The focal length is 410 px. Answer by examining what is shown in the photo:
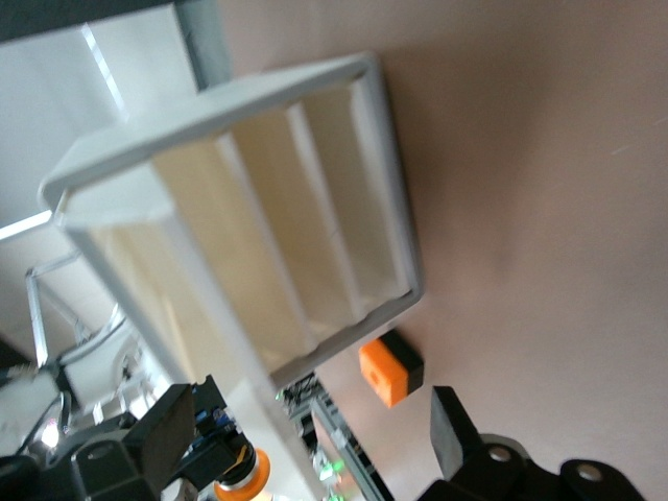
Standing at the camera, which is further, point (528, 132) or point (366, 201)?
point (366, 201)

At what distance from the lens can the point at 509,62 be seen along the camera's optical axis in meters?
0.257

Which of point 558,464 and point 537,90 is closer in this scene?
point 537,90

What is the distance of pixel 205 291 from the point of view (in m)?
0.271

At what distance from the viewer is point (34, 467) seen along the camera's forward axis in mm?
99

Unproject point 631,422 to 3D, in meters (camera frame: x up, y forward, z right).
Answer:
(-0.125, 0.300, 0.220)

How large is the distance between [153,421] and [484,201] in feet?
0.958

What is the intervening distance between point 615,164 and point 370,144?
0.225m

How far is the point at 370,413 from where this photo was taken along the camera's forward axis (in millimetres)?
1013

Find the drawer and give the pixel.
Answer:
(231, 99)

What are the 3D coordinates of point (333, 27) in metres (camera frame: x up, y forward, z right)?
(0.234, 0.413, -0.004)

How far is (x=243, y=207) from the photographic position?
1.186ft

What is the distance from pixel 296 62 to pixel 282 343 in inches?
13.89

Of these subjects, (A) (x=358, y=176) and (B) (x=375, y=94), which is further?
(A) (x=358, y=176)

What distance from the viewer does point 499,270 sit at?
14.00 inches

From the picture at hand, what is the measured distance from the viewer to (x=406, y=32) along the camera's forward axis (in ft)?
1.068

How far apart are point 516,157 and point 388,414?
0.718 m

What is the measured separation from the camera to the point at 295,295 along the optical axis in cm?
41.4
